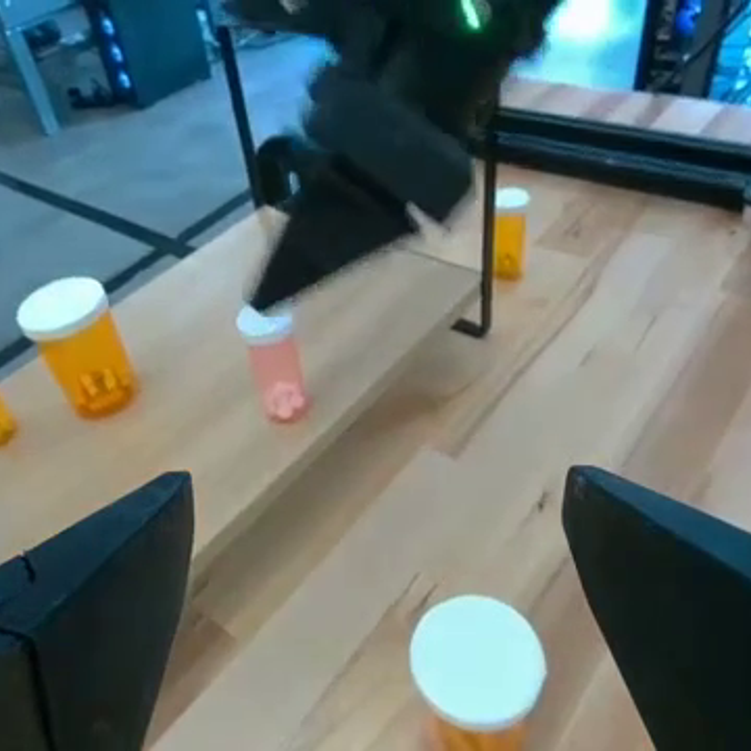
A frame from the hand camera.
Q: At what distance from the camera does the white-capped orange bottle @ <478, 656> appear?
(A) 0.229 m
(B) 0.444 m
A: (A) 0.229 m
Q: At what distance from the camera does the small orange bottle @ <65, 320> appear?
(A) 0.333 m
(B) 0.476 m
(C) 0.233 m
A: (A) 0.333 m
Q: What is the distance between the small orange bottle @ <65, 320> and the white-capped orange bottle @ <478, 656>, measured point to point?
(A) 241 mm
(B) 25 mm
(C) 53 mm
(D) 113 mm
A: (A) 241 mm
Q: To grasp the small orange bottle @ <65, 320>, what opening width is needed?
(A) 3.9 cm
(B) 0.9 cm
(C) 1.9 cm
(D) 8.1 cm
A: (A) 3.9 cm
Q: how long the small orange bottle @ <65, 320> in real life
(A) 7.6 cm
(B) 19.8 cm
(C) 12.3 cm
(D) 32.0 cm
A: (A) 7.6 cm
